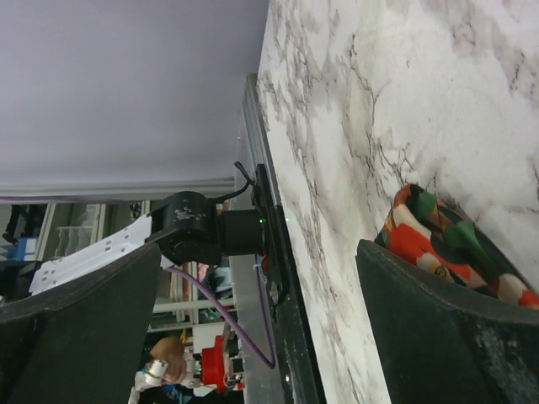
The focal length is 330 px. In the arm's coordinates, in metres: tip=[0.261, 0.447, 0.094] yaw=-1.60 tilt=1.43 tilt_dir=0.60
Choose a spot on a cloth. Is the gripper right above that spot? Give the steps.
Cloth: at (427, 231)
Where the gripper would land: (407, 243)
Offset right in the image: about 0.043 m
Offset up in the image: about 0.006 m
Image right, in the arm's axes = (cos(yaw), sin(yaw)) = (cos(-1.60), sin(-1.60)) = (-0.029, -1.000)
Image up, in the arm's axes = (-sin(yaw), cos(yaw)) = (1.000, -0.029)
Move = offset right * image right + offset up * image up = 0.043 * (-0.029, -1.000) + 0.006 * (1.000, -0.029) = (0.005, -0.043) m
New position = tip + move = (0.261, 0.447) + (0.005, -0.043) = (0.266, 0.404) m
Distance to move = sqrt(0.005^2 + (-0.043)^2) = 0.043 m
Lined up (within 0.02 m)? 0.043 >= 0.02, so no
